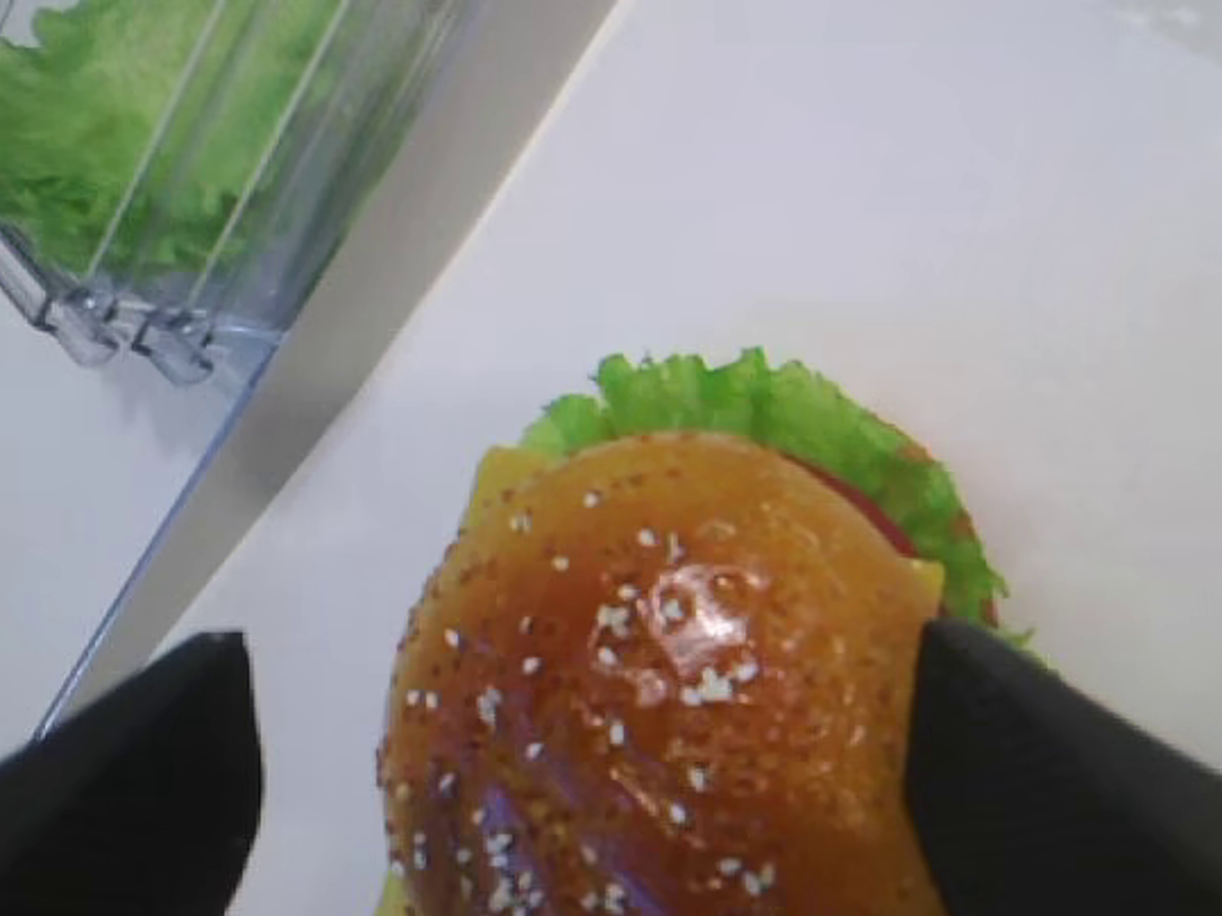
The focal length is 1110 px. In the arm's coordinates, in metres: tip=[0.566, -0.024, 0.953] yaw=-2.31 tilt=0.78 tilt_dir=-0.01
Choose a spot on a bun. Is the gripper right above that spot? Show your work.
Bun: pixel (669, 772)
Where the gripper would land: (637, 744)
Offset right in the picture ≈ 0.003 m
Offset up in the picture ≈ -0.002 m
Picture right, in the arm's axes = (cos(yaw), sin(yaw)) = (cos(-2.31), sin(-2.31)) = (-0.674, -0.739)
Picture up, in the arm's axes = (-sin(yaw), cos(yaw)) = (0.739, -0.674)
Move = offset right × picture right + offset up × picture up = 0.003 × (-0.674, -0.739) + (-0.002) × (0.739, -0.674) = (-0.004, -0.001) m
Goal = tip + move = (0.566, -0.024) + (-0.004, -0.001) = (0.562, -0.025) m
Distance to move = √((-0.004)² + (-0.001)²) = 0.004 m
Lined up (within 0.02 m)? 0.004 < 0.02, so yes
